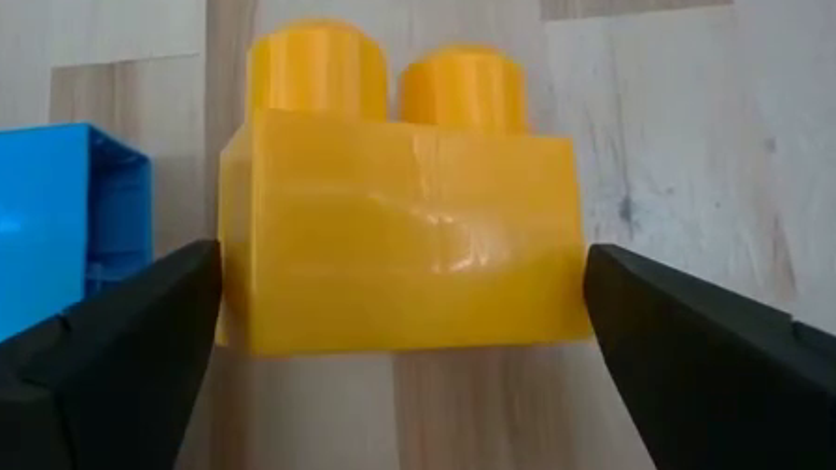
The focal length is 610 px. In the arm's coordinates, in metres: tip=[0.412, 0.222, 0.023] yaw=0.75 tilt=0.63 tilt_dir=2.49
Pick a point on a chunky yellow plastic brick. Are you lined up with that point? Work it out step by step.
Chunky yellow plastic brick: pixel (396, 230)
Spot straight below the gripper: (408, 264)
Error right in the image: about -0.002 m
Error up in the image: about 0.006 m
Image right, in the arm's axes = (cos(yaw), sin(yaw)) = (cos(0.75), sin(0.75)) = (0.732, 0.682)
Image up, in the arm's axes = (-sin(yaw), cos(yaw)) = (-0.682, 0.732)
Move = error right * image right + error up * image up = -0.002 * (0.732, 0.682) + 0.006 * (-0.682, 0.732) = (-0.006, 0.003) m
Target = tip + move = (0.412, 0.222) + (-0.006, 0.003) = (0.406, 0.225) m
Distance to move = sqrt((-0.006)^2 + 0.003^2) = 0.007 m
Lined up (within 0.02 m)? 0.007 < 0.02, so yes
